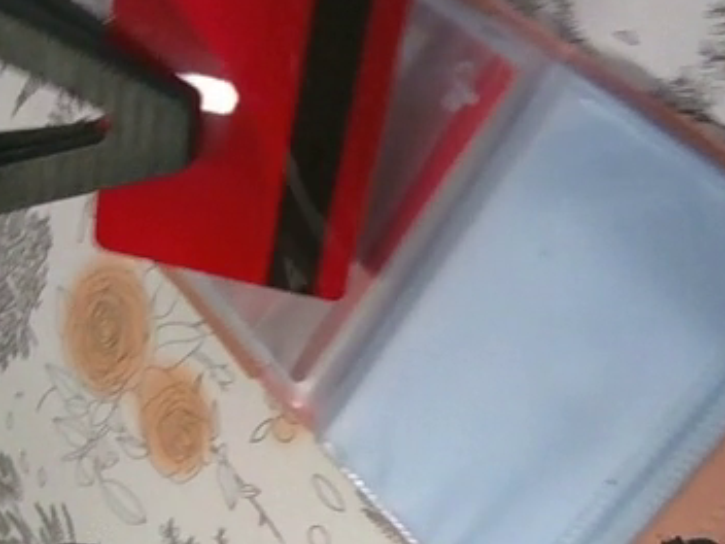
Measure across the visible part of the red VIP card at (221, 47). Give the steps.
Actual size: about 5.1 cm
Edge pixels: (115, 25), (389, 83)
Size in pixels = sqrt((389 - 115)^2 + (83 - 25)^2) = 280 px
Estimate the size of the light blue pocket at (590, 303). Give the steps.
Actual size: about 9.4 cm
Edge pixels: (399, 527), (712, 162)
Size in pixels = sqrt((712 - 399)^2 + (527 - 162)^2) = 481 px
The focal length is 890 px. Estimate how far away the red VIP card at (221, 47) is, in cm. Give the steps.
Depth = focal length * actual size / size in pixels = 890 * 5.1 / 280 = 16.2 cm
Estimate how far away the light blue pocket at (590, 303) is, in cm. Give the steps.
Depth = focal length * actual size / size in pixels = 890 * 9.4 / 481 = 17.4 cm
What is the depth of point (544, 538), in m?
0.167
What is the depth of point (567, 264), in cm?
16.8
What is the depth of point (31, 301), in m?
0.284
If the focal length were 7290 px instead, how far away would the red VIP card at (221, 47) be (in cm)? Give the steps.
Depth = focal length * actual size / size in pixels = 7290 * 5.1 / 280 = 132.8 cm
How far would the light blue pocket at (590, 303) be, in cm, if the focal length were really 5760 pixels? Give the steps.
Depth = focal length * actual size / size in pixels = 5760 * 9.4 / 481 = 112.6 cm
